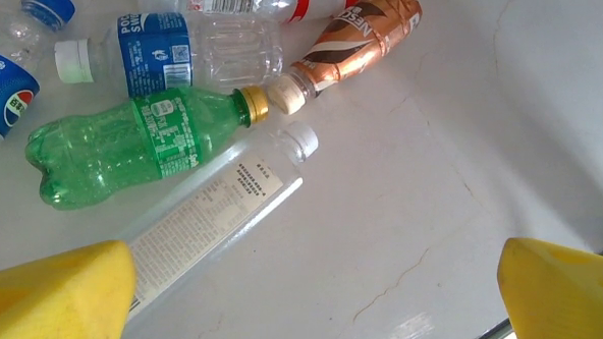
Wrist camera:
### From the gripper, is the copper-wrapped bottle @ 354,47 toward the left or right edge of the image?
Right.

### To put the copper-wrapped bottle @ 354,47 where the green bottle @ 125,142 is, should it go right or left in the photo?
Left.

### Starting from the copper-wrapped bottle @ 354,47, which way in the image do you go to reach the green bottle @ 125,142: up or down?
Down.

